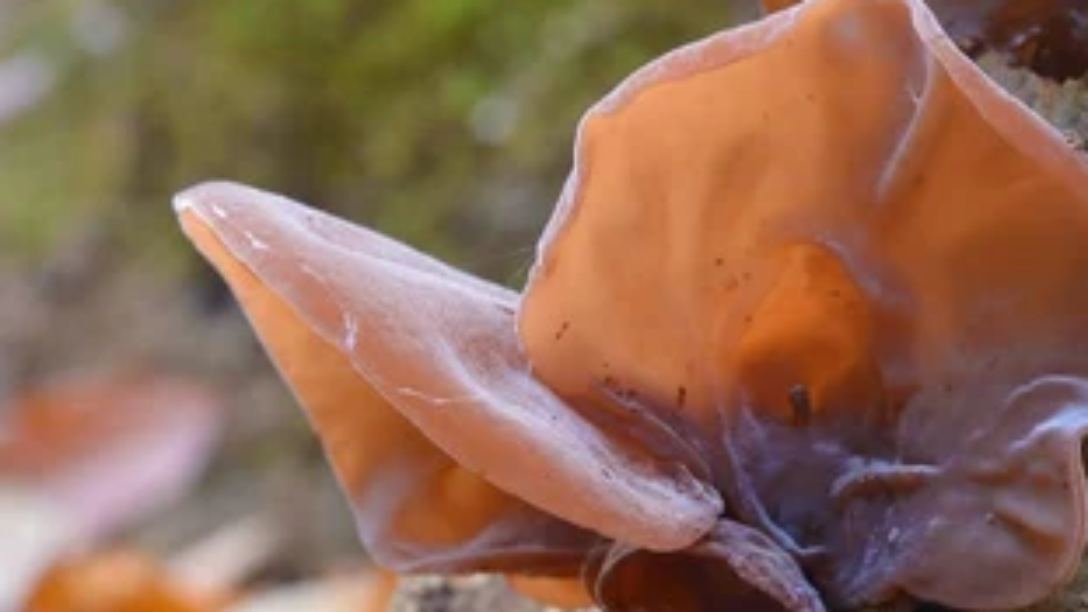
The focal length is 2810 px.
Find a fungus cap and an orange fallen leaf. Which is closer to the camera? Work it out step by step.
Fungus cap: pixel (858, 295), depth ≈ 19.3 cm
Orange fallen leaf: pixel (89, 449), depth ≈ 38.5 cm
Depths: 19.3 < 38.5
Closer: fungus cap
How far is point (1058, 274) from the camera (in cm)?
18.9
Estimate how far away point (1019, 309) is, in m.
0.19
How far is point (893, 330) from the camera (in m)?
0.19
